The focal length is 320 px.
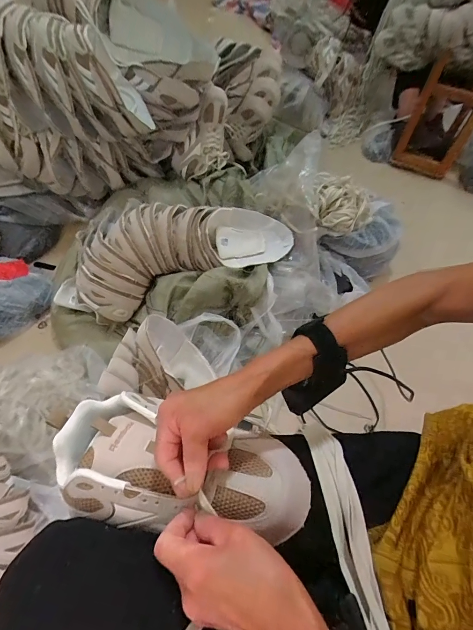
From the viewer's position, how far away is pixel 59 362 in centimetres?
69.9

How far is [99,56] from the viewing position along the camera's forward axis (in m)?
0.787

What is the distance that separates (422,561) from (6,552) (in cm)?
50.6

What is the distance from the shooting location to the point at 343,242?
0.828 m

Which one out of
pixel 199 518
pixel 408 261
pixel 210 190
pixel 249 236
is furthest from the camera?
pixel 408 261

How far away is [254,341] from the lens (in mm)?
745

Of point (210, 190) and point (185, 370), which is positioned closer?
point (185, 370)

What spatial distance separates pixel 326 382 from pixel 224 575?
0.604ft

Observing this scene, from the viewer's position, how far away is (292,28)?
56.88 inches

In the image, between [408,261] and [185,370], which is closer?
[185,370]

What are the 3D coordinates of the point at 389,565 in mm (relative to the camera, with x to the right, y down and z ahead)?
(131, 215, 278)

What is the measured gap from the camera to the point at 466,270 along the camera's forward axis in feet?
0.986

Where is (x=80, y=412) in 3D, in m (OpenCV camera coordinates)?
(-0.172, 0.108, 0.357)

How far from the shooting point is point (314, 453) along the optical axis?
0.334m

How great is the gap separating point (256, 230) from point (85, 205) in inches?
21.84

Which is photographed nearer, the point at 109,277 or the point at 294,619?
the point at 294,619

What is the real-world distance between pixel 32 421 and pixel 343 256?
0.806 meters

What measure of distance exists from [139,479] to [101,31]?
991mm

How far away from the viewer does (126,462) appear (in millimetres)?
298

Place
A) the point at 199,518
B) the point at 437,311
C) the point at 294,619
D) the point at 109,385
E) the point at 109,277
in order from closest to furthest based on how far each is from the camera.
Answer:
1. the point at 294,619
2. the point at 199,518
3. the point at 437,311
4. the point at 109,385
5. the point at 109,277

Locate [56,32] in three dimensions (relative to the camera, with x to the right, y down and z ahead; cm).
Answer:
(-37.2, -58.5, 67.1)

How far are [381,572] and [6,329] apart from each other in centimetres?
83.9

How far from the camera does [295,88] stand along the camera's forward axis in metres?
1.411
